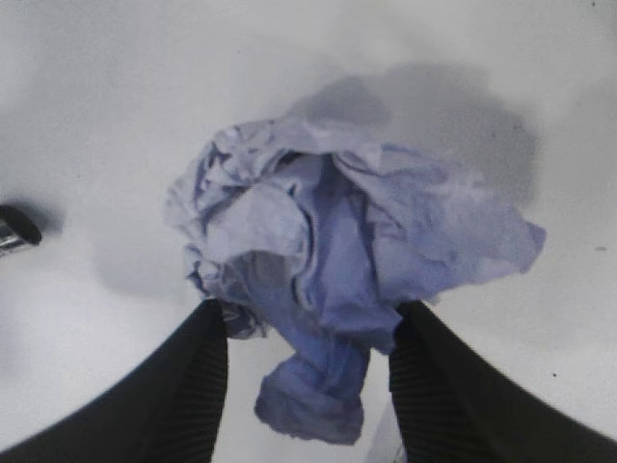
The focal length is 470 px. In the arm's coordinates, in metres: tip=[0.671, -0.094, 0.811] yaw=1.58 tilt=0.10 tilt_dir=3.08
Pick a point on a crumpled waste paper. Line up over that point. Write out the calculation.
Crumpled waste paper: at (328, 232)
Where the gripper would land: (306, 312)
Gap right in the image ≈ 0.004 m
Gap up in the image ≈ 0.029 m
Image right, in the arm's axes = (cos(yaw), sin(yaw)) = (cos(1.58), sin(1.58)) = (-0.009, 1.000)
Image up, in the arm's axes = (-sin(yaw), cos(yaw)) = (-1.000, -0.009)
Move = gap right × image right + gap up × image up = 0.004 × (-0.009, 1.000) + 0.029 × (-1.000, -0.009) = (-0.029, 0.004) m
Target = tip + move = (0.671, -0.094) + (-0.029, 0.004) = (0.642, -0.090) m
Distance to move = √((-0.029)² + 0.004²) = 0.029 m
Lined up before the move (within 0.02 m)? 0.029 ≥ 0.02, so no
